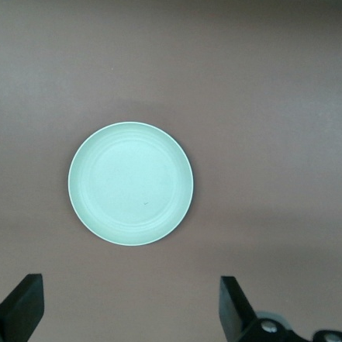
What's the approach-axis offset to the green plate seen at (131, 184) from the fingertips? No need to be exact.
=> 397mm
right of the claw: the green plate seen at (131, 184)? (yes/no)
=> no
